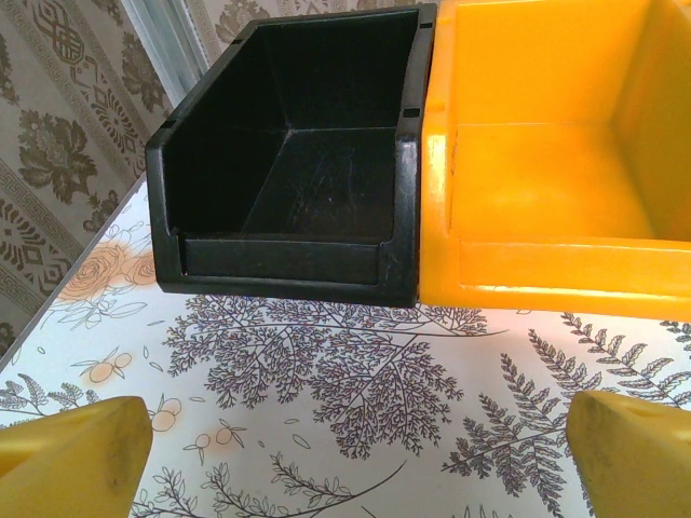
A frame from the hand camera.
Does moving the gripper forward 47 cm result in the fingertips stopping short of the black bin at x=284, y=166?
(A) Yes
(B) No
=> (B) No
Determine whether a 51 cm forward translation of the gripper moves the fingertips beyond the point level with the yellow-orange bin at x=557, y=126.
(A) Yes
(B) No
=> (A) Yes
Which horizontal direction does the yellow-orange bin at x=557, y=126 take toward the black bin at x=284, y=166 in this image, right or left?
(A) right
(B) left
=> (B) left
